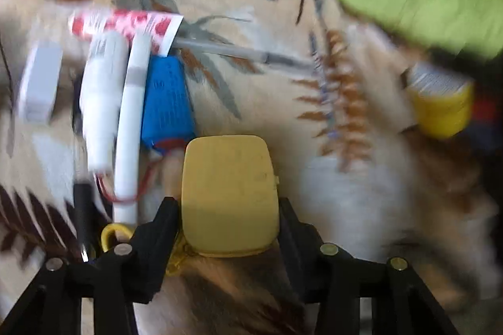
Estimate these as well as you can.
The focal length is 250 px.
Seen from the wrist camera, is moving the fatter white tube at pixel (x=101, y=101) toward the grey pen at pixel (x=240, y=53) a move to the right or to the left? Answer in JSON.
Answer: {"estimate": "right"}
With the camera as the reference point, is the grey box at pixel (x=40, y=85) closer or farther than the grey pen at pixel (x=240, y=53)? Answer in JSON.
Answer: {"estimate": "closer"}
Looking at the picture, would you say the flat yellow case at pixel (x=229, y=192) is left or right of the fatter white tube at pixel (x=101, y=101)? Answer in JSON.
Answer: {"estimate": "right"}
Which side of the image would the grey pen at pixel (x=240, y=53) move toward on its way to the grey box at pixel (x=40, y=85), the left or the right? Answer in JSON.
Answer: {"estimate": "left"}
